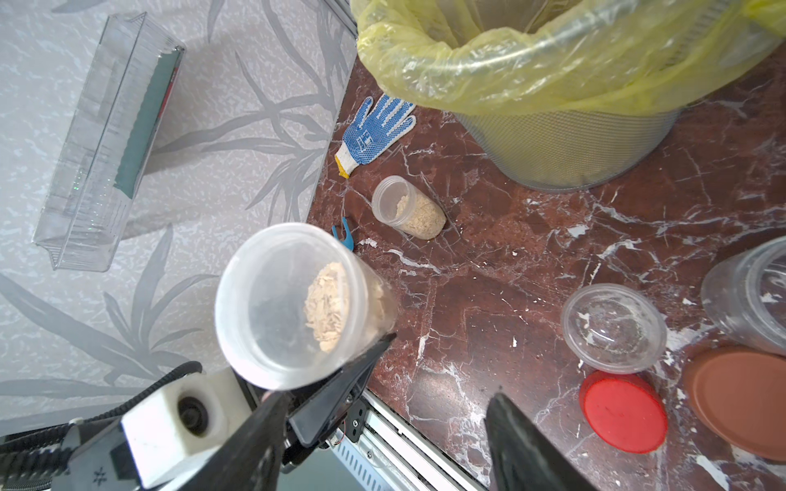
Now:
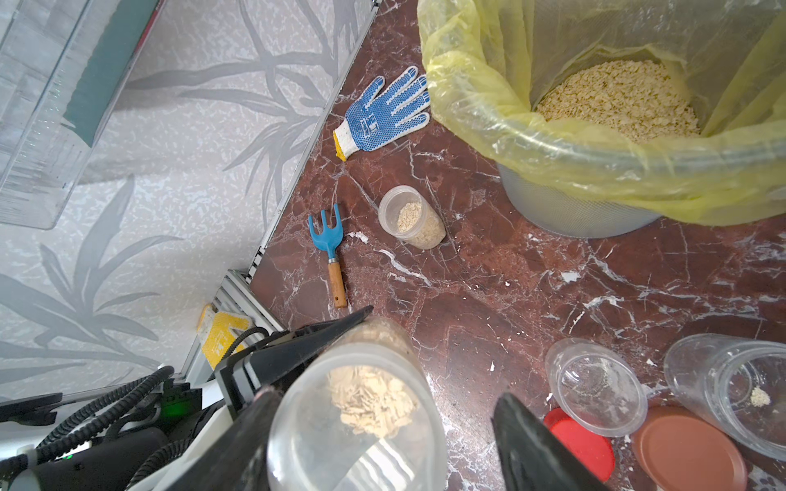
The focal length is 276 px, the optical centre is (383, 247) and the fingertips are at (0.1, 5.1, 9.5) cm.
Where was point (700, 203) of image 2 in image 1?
[638, 87]
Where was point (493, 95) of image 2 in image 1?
[407, 43]
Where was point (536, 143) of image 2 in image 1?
[443, 68]
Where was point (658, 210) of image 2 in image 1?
[602, 109]
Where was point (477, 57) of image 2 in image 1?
[399, 24]
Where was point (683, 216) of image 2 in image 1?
[633, 109]
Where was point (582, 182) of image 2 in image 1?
[496, 90]
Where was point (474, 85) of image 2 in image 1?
[394, 43]
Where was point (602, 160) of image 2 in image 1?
[498, 59]
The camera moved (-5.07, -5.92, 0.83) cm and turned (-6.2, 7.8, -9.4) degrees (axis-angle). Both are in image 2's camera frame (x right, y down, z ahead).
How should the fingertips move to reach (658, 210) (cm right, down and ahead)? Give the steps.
Match in image 1: (602, 109)
Lens distortion: small, but non-square pixels can throw off triangulation
Estimated depth ≈ 17.7 cm
Right of the camera ≈ 17.6 cm
Down from the camera ≈ -2.2 cm
Offset = (right, down, depth) - fingertips = (17.6, -2.2, 17.7) - (0.1, 5.1, 9.5) = (17.5, -7.3, 8.2) cm
Between the fingers? no
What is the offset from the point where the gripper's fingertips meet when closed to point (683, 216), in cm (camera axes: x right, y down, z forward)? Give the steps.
Match in image 1: (633, 109)
Lens distortion: small, but non-square pixels can throw off triangulation
Estimated depth ≈ 18.2 cm
Right of the camera = (x - centre x) · depth / focal length = (683 - 383) · 18.2 / 276 = 19.8 cm
Down from the camera = (y - centre y) · depth / focal length = (216 - 247) · 18.2 / 276 = -2.0 cm
Offset = (right, down, depth) - fingertips = (19.8, -2.0, 18.2) - (0.1, 5.1, 9.5) = (19.7, -7.1, 8.7) cm
Between the fingers? no
